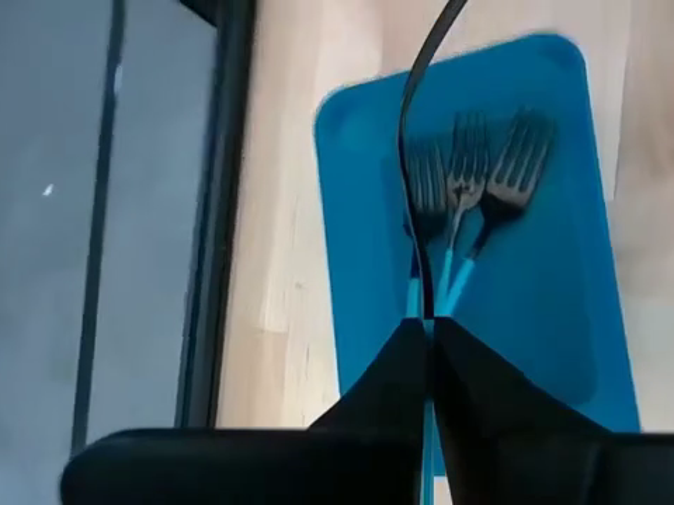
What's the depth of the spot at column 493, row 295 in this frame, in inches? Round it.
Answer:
Approx. 10in.
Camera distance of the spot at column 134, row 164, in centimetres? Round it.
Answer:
Approx. 156cm.
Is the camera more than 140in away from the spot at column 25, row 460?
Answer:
No.
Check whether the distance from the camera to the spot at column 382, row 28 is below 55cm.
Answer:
Yes.
